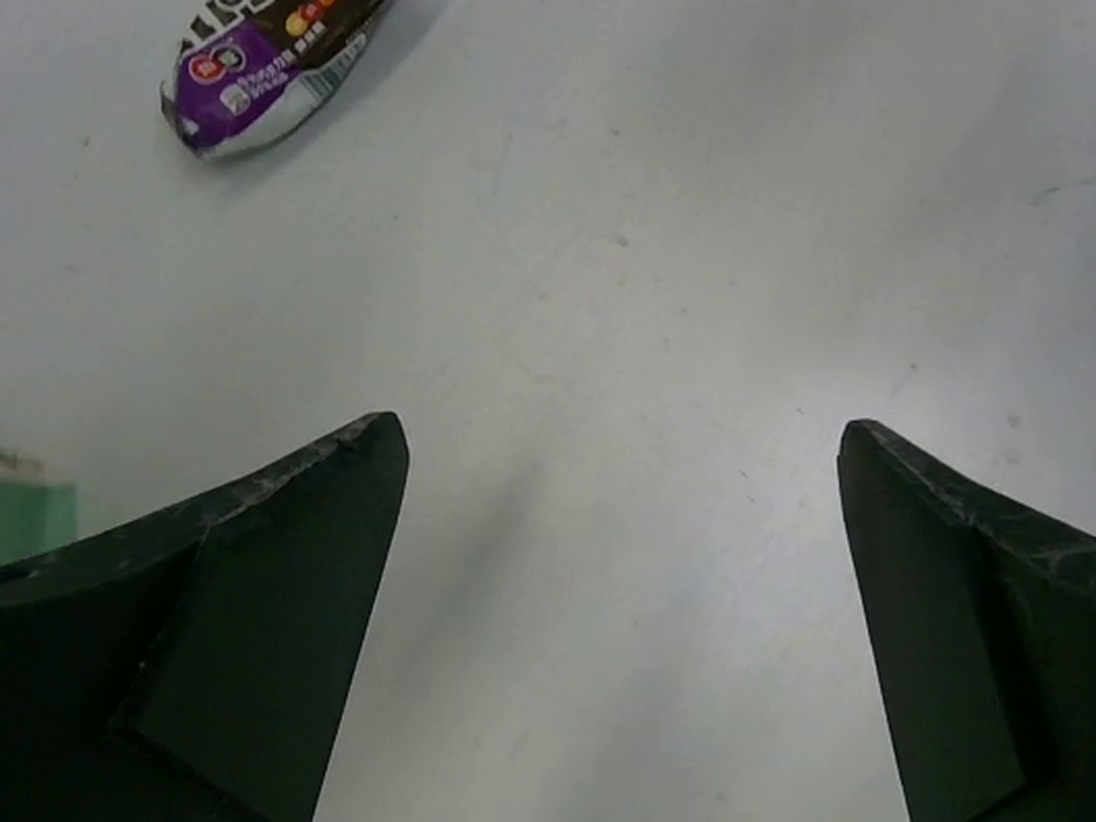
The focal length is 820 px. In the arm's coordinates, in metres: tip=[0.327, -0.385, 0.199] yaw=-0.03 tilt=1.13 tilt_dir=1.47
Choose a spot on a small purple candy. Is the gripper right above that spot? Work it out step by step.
Small purple candy: at (278, 32)
Spot straight below the gripper: (575, 495)
Gap right in the image ≈ -0.117 m
Gap up in the image ≈ 0.167 m
Image right, in the arm's axes = (cos(yaw), sin(yaw)) = (cos(-0.03), sin(-0.03)) = (1.000, -0.030)
Image up, in the arm's axes = (-sin(yaw), cos(yaw)) = (0.030, 1.000)
Move = gap right × image right + gap up × image up = -0.117 × (1.000, -0.030) + 0.167 × (0.030, 1.000) = (-0.112, 0.171) m
Goal = tip + move = (0.327, -0.385) + (-0.112, 0.171) = (0.215, -0.214) m
Distance to move = √((-0.112)² + 0.171²) = 0.204 m
Lined up (within 0.02 m)? 0.204 ≥ 0.02, so no
